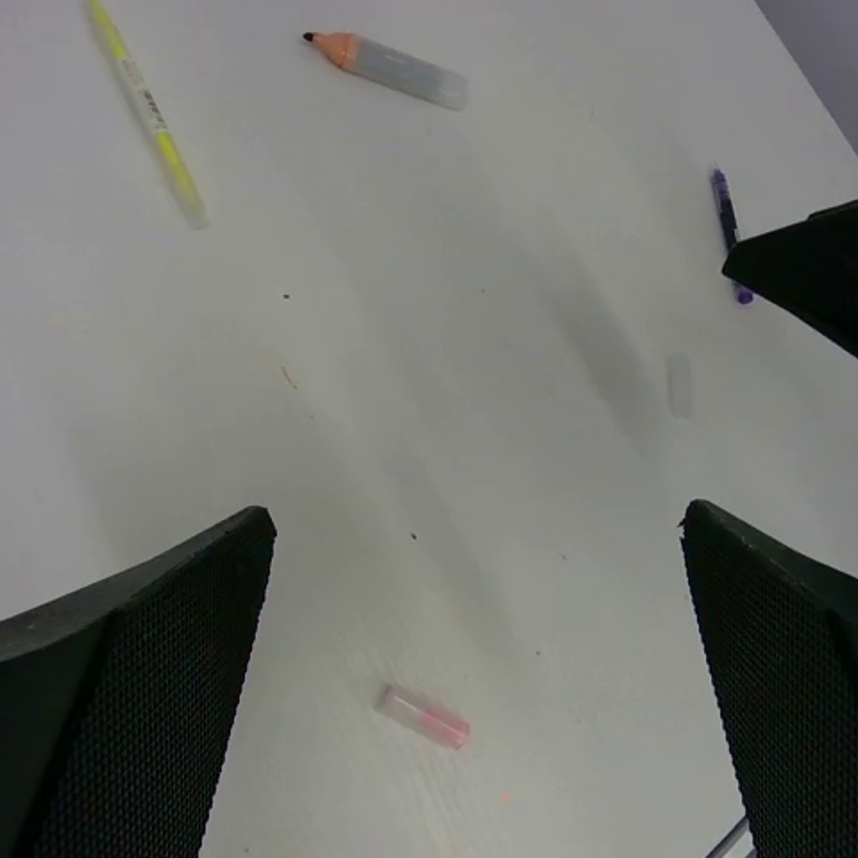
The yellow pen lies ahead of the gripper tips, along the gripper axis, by 29.3 centimetres.
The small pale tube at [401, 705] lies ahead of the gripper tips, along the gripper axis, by 2.3 centimetres.
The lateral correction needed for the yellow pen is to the left.
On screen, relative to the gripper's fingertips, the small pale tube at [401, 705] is lower.
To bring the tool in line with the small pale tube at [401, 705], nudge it left.
